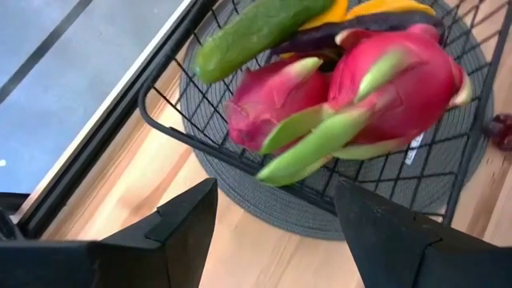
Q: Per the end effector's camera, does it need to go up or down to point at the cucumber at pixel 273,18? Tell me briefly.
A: Needs to go up.
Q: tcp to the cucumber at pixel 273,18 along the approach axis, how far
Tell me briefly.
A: Approximately 5.7 inches.
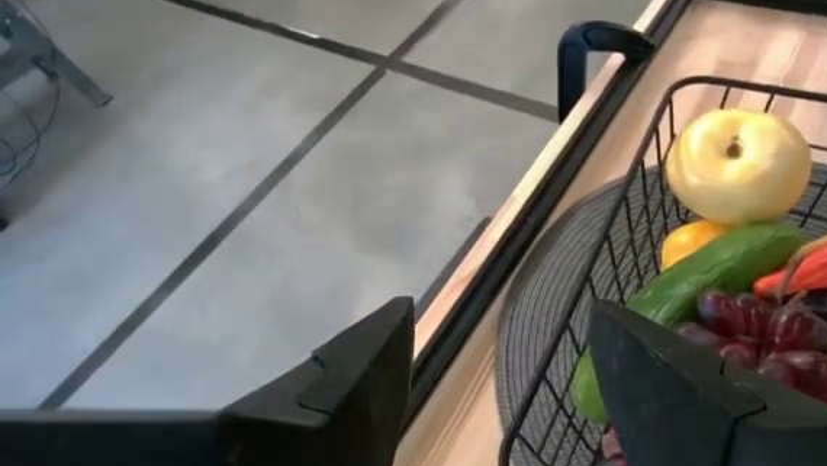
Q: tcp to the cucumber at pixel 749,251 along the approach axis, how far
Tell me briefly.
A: Approximately 5.5 inches.
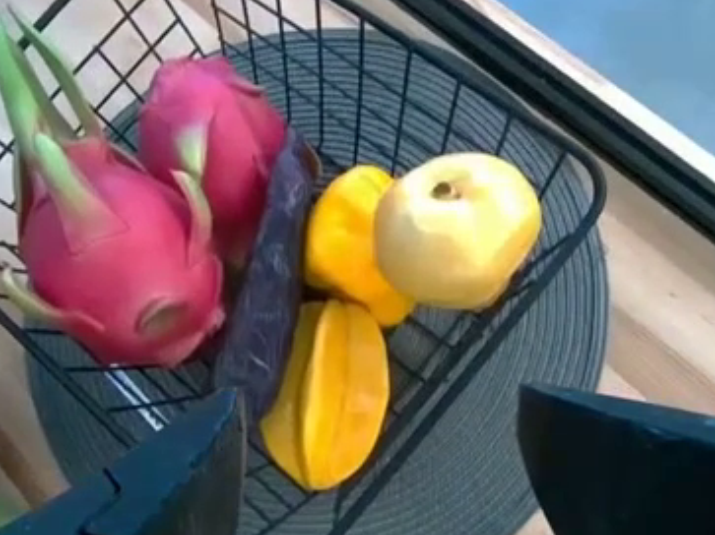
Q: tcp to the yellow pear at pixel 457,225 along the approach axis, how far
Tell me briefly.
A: Approximately 6.7 inches.
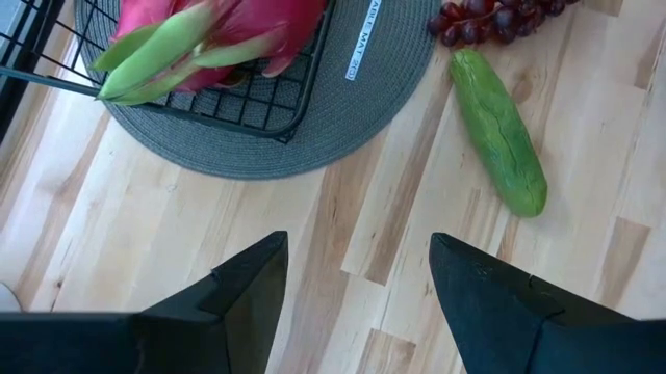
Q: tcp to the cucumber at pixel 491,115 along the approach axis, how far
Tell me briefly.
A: Approximately 7.7 inches.
